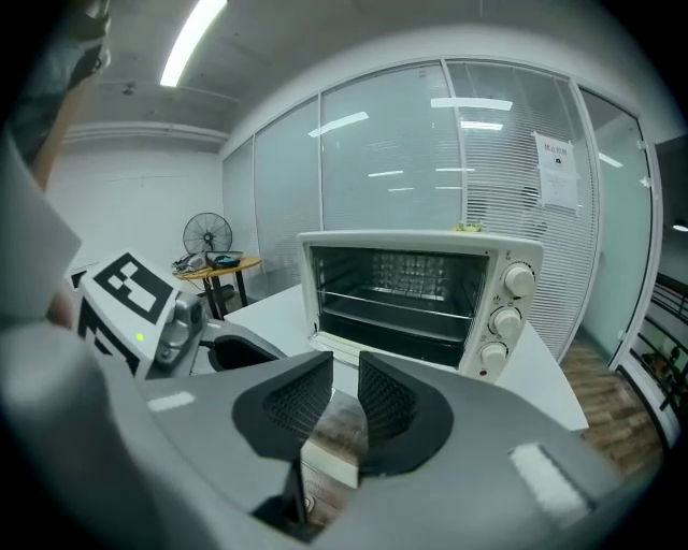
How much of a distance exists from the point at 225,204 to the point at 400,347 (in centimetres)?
320.2

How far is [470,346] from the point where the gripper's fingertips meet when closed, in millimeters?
246

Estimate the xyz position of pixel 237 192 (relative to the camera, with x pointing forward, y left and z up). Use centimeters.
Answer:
(200.5, 161.8, 119.1)

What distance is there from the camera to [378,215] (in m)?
1.137

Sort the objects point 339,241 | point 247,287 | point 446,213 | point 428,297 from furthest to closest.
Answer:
point 247,287 → point 446,213 → point 428,297 → point 339,241

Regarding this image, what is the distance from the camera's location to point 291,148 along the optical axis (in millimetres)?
1353

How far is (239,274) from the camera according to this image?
1734 mm

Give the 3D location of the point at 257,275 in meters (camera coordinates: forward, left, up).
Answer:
(2.155, 1.267, -0.036)

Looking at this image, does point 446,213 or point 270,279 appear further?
point 270,279

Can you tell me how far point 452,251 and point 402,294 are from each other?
11.67 inches

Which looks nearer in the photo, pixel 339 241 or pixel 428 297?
pixel 339 241

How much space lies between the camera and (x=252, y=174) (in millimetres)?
1741

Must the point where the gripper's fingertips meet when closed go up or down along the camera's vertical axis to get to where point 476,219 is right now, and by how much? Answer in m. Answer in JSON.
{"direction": "up", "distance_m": 0.380}

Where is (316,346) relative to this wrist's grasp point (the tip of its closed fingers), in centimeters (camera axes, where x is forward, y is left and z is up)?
(25.3, 6.3, -11.9)

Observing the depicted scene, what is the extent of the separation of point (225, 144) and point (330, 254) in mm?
3371

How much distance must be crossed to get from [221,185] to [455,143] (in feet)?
10.868

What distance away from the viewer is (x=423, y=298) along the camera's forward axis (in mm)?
447

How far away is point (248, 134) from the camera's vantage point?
1618 mm

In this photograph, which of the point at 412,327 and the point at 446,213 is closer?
the point at 412,327

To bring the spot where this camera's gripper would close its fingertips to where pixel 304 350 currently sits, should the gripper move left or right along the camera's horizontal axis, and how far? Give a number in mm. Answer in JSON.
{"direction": "left", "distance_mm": 94}

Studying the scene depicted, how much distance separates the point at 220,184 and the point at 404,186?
9.990ft

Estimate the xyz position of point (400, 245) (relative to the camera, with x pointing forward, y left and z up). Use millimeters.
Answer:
(237, -82, 42)

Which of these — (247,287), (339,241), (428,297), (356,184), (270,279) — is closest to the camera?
(339,241)

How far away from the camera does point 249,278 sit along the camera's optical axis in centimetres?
228.3

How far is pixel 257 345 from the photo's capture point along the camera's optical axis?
0.155 metres

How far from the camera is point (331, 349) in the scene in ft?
1.119

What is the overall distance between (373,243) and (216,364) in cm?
24.9
